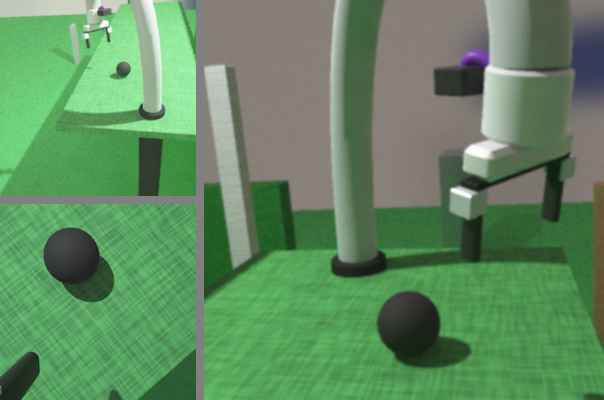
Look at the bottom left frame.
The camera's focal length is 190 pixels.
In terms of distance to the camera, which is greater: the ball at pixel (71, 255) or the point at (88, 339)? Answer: The point at (88, 339) is further.
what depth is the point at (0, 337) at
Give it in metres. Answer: It's about 0.255m away.
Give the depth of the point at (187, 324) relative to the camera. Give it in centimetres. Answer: The point at (187, 324) sits about 26.4cm away.
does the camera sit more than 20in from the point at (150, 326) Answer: no
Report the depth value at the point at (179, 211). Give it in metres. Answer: 0.278m.
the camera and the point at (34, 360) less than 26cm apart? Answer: yes
